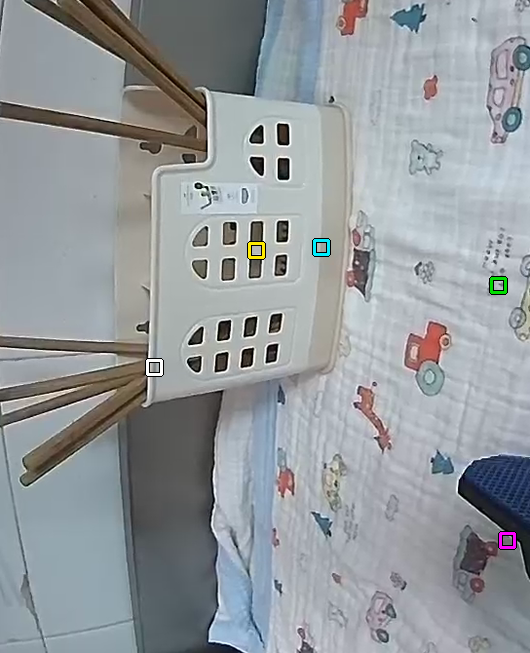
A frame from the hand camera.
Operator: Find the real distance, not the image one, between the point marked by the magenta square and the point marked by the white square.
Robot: 23.1 cm
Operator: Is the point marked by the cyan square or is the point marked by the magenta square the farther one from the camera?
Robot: the point marked by the cyan square
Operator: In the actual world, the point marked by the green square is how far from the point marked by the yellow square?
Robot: 14.9 cm
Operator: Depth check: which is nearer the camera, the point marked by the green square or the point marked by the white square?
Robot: the point marked by the green square
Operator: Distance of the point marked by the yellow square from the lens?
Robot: 37.1 cm
